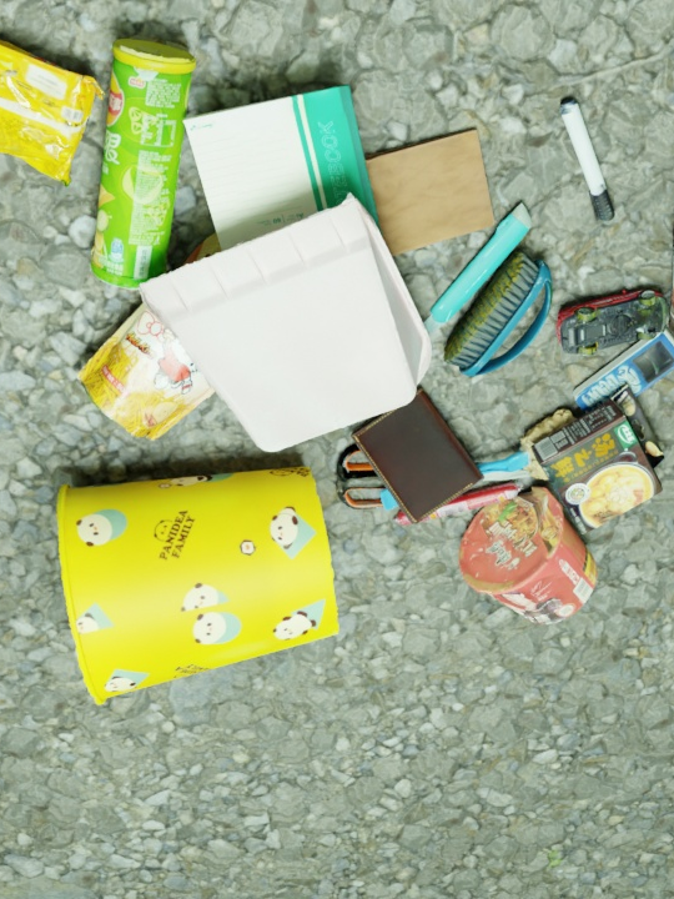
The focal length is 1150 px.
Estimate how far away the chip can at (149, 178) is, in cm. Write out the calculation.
Opposite edges: (156, 41), (130, 287)
Physical size parallel to the image plane ≈ 22.5 cm
Size in the image = √((156 − 130)² + (287 − 41)²) = 247 px
Depth = focal length × physical size / size in the image = 1150 × 22.5 / 247 = 104.8 cm
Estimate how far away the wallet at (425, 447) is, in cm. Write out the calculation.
Opposite edges: (384, 414), (446, 503)
Physical size parallel to the image plane ≈ 11.8 cm
Size in the image = √((446 − 384)² + (503 − 414)²) = 108 px
Depth = focal length × physical size / size in the image = 1150 × 11.8 / 108 = 125.6 cm
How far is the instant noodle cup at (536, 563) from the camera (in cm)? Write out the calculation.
Opposite edges: (489, 504), (560, 620)
Physical size parallel to the image plane ≈ 15.5 cm
Size in the image = √((560 − 489)² + (620 − 504)²) = 136 px
Depth = focal length × physical size / size in the image = 1150 × 15.5 / 136 = 131.1 cm
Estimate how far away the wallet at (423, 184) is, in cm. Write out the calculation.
Opposite edges: (376, 208), (487, 177)
Physical size parallel to the image plane ≈ 11.1 cm
Size in the image = √((487 − 376)² + (208 − 177)²) = 115 px
Depth = focal length × physical size / size in the image = 1150 × 11.1 / 115 = 111.0 cm
